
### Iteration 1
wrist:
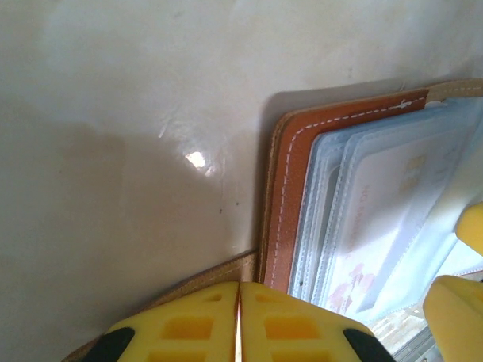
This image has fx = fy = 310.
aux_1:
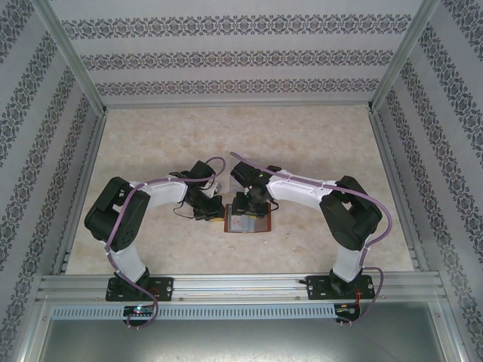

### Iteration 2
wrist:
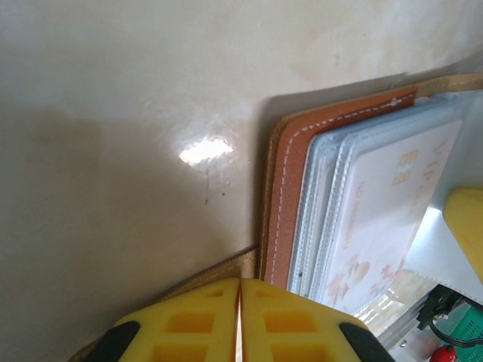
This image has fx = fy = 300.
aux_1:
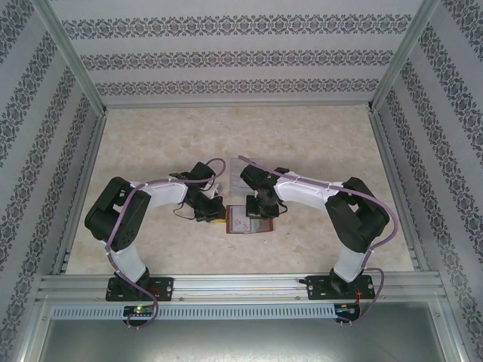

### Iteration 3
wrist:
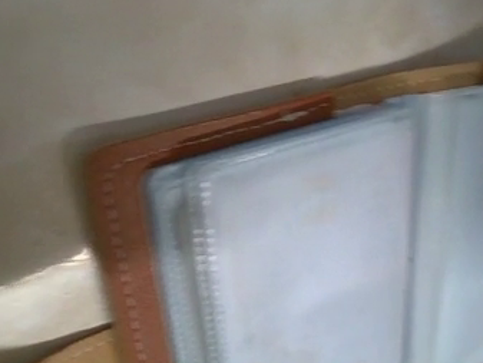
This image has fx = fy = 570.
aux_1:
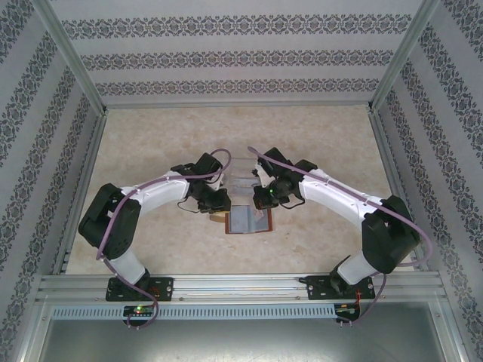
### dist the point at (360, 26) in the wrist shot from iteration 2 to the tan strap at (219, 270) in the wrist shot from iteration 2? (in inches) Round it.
3 inches.

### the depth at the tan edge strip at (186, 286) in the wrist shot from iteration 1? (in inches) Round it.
3 inches.

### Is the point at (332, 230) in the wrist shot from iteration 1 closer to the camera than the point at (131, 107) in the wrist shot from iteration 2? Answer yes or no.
No.

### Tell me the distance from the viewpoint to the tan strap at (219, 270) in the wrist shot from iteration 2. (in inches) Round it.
3 inches.

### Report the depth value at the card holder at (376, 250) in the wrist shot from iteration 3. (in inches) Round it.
6 inches.

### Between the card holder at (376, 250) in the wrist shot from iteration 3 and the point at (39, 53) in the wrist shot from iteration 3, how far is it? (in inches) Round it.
4 inches.

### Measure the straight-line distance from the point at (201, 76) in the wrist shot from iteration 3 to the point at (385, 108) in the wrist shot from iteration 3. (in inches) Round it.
2 inches.

